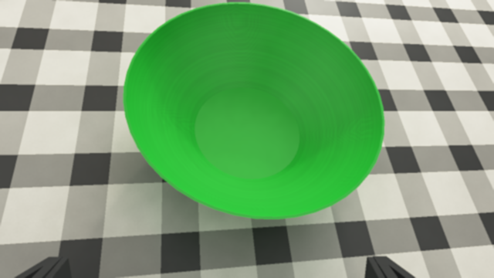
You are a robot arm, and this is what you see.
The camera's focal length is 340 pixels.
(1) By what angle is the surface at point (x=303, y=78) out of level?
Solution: About 45 degrees.
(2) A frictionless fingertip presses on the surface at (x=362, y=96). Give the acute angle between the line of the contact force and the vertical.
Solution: About 57 degrees.
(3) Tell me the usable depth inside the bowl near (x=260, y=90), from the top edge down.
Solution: About 4.4 centimetres.
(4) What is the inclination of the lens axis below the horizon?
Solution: About 59 degrees.
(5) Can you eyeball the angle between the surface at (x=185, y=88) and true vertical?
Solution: About 46 degrees.
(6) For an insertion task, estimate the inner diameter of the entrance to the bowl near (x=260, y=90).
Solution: About 14.7 centimetres.
